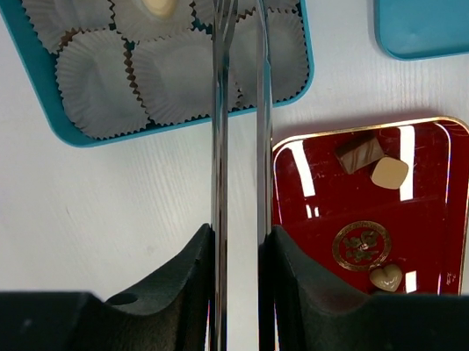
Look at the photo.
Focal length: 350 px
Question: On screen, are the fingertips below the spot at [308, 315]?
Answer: no

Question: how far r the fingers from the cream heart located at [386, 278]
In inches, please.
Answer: 9.1

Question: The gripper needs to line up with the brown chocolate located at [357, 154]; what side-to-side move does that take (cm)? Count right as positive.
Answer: 9.1

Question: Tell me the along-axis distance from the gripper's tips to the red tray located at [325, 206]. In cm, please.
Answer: 10.6

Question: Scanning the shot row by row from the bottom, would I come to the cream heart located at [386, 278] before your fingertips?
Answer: yes

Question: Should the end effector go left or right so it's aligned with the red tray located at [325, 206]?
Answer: right

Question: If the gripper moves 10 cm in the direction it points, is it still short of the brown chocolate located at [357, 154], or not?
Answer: yes

